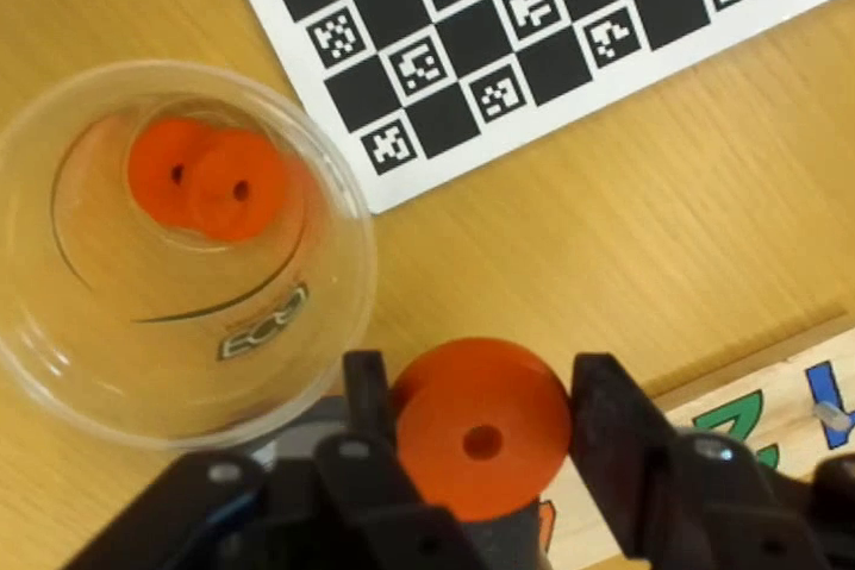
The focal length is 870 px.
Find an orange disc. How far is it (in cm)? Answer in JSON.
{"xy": [500, 396], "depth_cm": 16.6}
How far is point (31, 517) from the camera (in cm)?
35.1
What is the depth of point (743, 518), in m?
0.102
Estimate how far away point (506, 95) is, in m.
0.292
